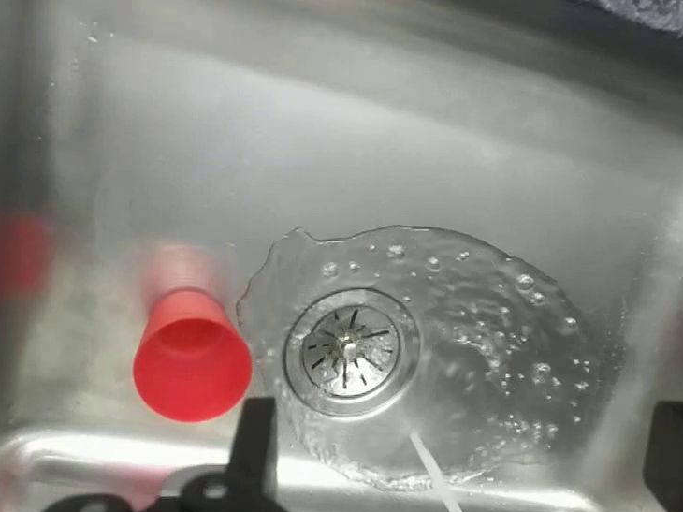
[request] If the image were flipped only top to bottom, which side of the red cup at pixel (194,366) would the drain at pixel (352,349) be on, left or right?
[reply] right
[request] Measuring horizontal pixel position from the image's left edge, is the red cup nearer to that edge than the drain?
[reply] yes
